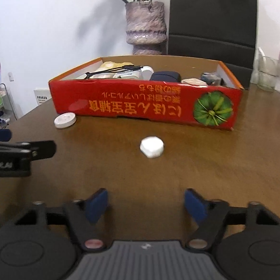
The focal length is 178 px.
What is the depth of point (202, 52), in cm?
43.1
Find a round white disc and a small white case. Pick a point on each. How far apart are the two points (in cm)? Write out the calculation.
Round white disc: at (65, 120), depth ≈ 28.2 cm
Small white case: at (151, 147), depth ≈ 21.6 cm
Gap across the image ≈ 15.5 cm
Depth gap = 28.2 − 21.6 = 6.6 cm
Straight-line distance = √(gap across the image² + depth gap²) = √(15.5² + 6.6²) = 16.8 cm
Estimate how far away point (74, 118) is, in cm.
28.8
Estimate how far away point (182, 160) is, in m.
0.210
